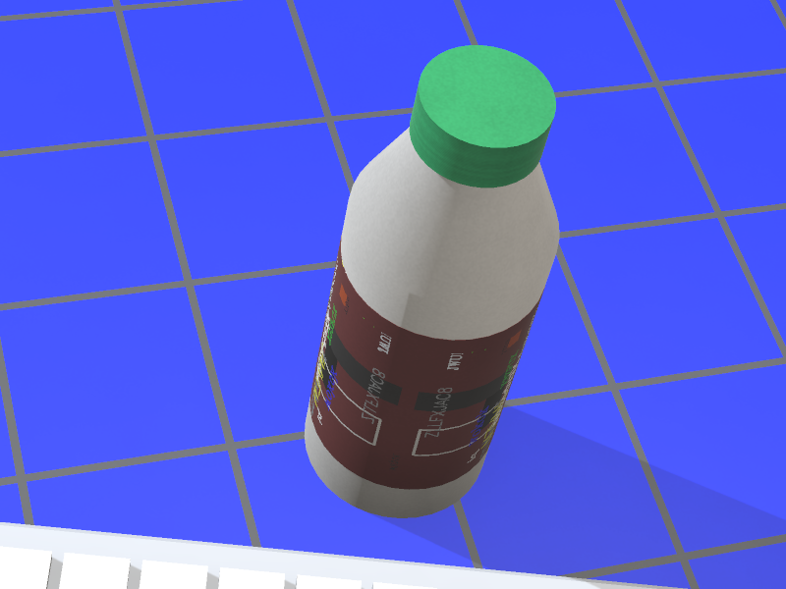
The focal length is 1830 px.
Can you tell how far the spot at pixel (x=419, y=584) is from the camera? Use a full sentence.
The camera sees the spot at pixel (x=419, y=584) at a depth of 458 mm.
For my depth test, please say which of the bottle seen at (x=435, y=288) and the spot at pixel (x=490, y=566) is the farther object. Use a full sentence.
Comparing how far the bottle seen at (x=435, y=288) and the spot at pixel (x=490, y=566) are from the camera, the farther is the spot at pixel (x=490, y=566).
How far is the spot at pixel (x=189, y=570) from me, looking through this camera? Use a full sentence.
The camera is separated from the spot at pixel (x=189, y=570) by 447 mm.
